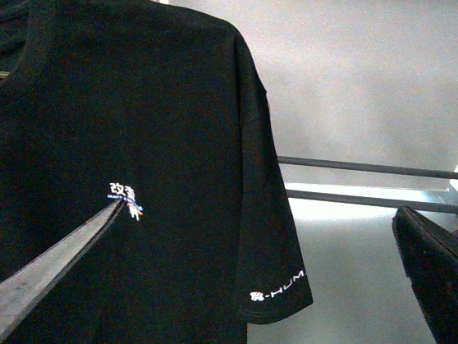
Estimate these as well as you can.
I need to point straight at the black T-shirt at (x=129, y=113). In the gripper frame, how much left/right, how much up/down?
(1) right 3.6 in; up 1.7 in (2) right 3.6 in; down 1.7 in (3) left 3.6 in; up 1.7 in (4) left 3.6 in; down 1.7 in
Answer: (4)
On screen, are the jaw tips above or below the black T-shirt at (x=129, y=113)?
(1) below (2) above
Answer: (1)
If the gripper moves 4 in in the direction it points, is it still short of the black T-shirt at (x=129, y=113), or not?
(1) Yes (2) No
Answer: (1)
